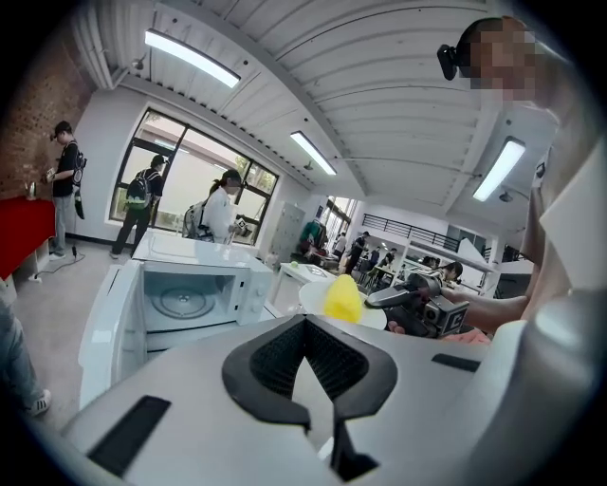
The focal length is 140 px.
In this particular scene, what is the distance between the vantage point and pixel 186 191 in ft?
7.988

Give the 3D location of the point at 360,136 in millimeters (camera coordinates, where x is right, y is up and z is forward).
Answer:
(867, 1637, 1792)

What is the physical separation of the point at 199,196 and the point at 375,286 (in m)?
5.811

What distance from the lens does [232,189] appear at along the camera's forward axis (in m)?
1.284

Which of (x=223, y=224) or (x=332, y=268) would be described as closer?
(x=223, y=224)

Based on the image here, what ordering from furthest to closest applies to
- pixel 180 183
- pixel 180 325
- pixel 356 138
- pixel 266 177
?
pixel 266 177, pixel 180 183, pixel 356 138, pixel 180 325

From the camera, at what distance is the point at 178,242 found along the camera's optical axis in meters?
0.440

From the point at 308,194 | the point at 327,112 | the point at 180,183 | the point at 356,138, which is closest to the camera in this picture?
the point at 327,112

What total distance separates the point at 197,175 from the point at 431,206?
5.287 metres

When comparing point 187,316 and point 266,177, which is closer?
point 187,316

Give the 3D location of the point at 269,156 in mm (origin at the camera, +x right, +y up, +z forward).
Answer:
(-832, 2171, 3171)

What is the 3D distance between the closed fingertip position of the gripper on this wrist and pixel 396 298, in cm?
20.6

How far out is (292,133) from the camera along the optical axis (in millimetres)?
1784

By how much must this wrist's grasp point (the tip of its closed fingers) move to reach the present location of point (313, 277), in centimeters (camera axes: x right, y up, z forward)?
(11.1, -35.4, 159.7)

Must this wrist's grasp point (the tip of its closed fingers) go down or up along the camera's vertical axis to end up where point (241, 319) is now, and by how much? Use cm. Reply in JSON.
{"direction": "down", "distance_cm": 23.7}

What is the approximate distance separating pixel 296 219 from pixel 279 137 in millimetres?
2159

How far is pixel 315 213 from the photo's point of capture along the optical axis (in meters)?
5.120

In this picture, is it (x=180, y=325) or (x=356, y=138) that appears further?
(x=356, y=138)

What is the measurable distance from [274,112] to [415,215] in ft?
20.749

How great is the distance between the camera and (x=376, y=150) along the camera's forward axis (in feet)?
6.457

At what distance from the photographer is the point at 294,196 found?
13.999 feet

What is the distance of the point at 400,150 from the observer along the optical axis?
1710 mm

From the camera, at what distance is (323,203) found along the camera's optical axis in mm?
5277

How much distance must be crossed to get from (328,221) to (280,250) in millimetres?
2334

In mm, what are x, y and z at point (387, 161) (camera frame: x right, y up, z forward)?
(1481, 1456, 2126)

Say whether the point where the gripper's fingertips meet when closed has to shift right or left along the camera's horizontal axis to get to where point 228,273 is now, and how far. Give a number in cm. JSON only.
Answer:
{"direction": "left", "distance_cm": 25.9}

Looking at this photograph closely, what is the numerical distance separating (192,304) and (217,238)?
917 mm
